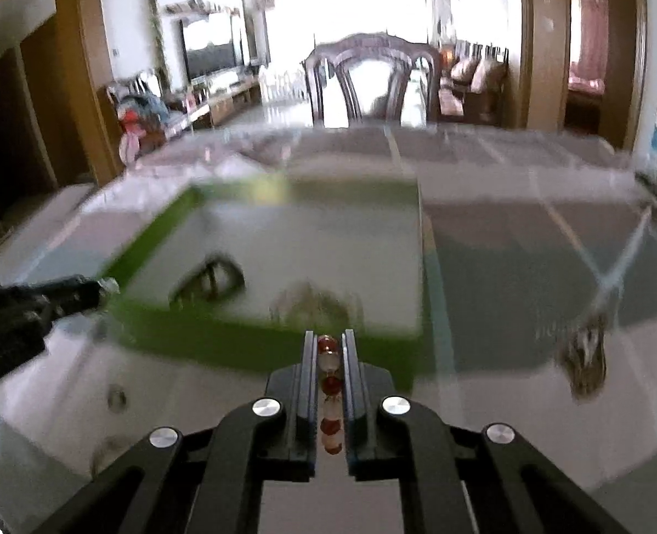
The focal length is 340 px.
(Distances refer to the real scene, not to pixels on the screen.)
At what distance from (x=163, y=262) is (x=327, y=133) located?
502mm

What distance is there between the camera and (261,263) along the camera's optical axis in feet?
1.193

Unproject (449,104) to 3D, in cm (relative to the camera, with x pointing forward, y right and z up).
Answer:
(244.0, 100.7, 133.5)

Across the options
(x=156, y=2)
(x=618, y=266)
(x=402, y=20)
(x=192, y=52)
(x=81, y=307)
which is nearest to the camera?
(x=81, y=307)

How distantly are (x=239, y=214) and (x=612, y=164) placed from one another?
2.457ft

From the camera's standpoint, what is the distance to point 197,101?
3316 mm

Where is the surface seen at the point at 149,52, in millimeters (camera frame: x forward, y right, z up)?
(2898, -2062, 2434)

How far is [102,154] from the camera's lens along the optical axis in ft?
8.785

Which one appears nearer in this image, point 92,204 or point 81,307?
point 81,307

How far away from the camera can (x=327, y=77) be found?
1010 mm

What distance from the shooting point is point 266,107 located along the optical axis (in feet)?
14.424

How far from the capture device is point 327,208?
37.5 centimetres

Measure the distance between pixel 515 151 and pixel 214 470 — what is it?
713 mm

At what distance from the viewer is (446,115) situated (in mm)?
2275

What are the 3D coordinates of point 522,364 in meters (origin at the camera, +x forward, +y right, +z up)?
(0.236, 0.158, -0.081)

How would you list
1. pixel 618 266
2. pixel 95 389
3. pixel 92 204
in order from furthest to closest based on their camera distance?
pixel 92 204 → pixel 618 266 → pixel 95 389

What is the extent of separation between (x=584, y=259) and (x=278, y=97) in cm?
498.6

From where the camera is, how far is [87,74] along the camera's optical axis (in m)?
2.151

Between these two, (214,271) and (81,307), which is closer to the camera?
(81,307)

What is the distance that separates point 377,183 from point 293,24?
19.419 feet

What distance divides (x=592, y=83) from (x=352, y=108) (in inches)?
202.61

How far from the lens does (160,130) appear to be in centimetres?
263.8

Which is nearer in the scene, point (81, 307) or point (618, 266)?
point (81, 307)
